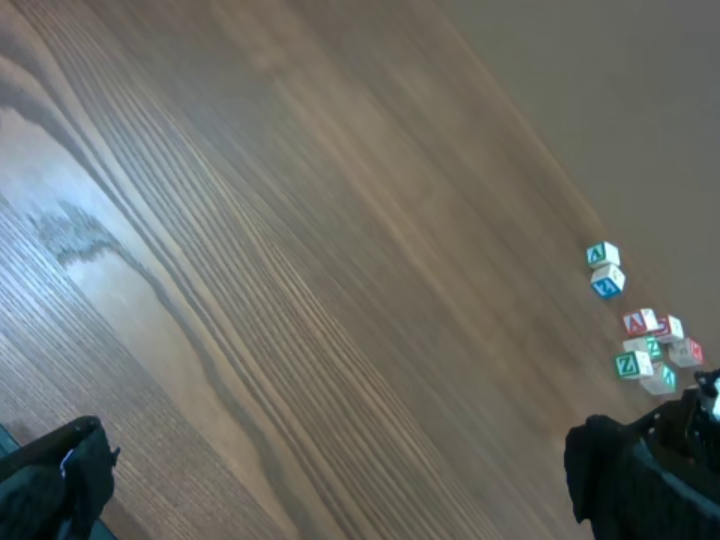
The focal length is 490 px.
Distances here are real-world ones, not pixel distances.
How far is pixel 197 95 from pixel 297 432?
0.317 meters

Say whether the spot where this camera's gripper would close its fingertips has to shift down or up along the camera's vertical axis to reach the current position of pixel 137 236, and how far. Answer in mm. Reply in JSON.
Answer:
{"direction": "up", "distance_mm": 60}

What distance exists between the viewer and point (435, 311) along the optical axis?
1.664 ft

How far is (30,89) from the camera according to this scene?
0.371 metres

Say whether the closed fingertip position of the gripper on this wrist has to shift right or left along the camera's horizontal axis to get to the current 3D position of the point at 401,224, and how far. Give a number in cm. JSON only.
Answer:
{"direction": "right", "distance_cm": 4.7}

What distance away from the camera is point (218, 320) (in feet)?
1.255

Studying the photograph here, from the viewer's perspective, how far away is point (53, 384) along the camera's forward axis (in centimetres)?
30.9

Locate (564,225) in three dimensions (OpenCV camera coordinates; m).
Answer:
(0.291, -0.063, 0.699)

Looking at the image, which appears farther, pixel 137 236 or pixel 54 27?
pixel 54 27

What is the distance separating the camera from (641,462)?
0.251ft

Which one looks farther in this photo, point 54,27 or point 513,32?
point 513,32

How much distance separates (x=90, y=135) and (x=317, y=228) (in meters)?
0.205

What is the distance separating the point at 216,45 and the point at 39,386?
0.357m

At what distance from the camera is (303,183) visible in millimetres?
479

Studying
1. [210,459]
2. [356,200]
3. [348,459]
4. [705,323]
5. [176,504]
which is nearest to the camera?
[176,504]

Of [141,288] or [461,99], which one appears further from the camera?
[461,99]

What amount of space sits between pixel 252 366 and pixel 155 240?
0.126 m

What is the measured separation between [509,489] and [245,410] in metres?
0.276

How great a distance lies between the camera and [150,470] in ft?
1.053

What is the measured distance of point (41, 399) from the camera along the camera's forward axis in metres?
0.303

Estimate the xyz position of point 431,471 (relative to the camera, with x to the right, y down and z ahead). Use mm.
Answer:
(63, 180, 435)

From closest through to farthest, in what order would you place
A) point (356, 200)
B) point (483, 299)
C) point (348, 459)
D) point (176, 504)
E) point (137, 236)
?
point (176, 504)
point (137, 236)
point (348, 459)
point (356, 200)
point (483, 299)

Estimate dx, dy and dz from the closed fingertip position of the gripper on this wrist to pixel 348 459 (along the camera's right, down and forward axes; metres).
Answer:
(-0.006, 0.121, 0.302)

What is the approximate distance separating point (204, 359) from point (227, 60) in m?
0.303

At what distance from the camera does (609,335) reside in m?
0.657

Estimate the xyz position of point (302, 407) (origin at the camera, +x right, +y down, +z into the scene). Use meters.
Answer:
(-0.047, 0.111, 0.393)

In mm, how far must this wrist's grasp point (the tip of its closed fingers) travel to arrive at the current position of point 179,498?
284
